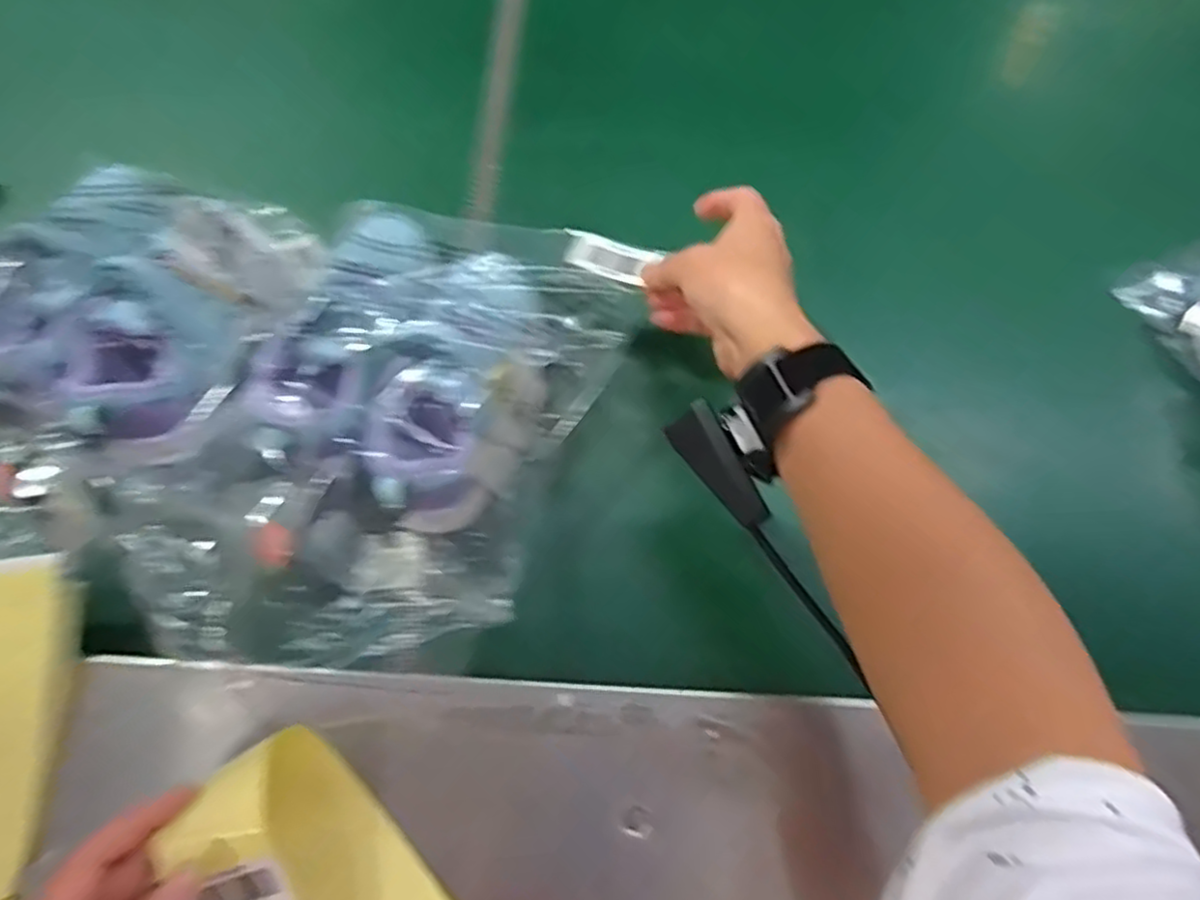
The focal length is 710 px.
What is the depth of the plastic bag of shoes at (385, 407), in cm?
42.4
